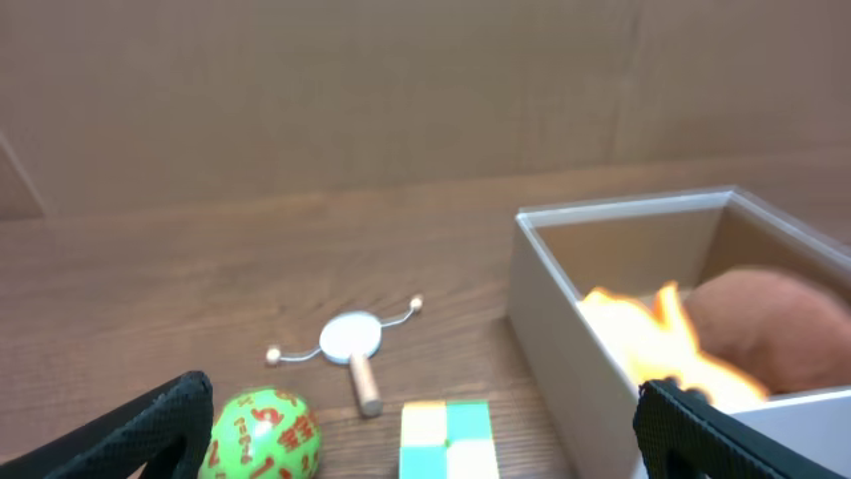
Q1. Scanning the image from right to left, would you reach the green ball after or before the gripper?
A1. after

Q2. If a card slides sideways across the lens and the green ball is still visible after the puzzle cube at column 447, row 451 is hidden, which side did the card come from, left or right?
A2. right

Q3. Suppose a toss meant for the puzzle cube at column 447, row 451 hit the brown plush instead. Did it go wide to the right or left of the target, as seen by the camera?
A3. right

